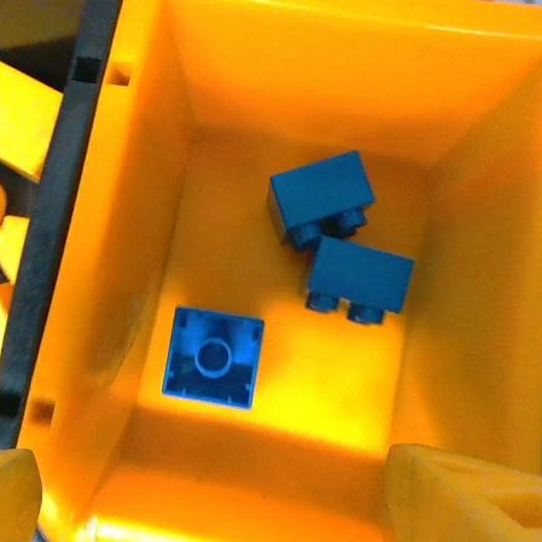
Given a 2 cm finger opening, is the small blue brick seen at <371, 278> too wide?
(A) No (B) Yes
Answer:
B
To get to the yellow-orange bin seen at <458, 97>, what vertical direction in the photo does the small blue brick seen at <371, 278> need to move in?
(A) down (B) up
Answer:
B
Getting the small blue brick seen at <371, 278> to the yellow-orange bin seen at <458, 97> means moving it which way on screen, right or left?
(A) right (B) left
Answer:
A
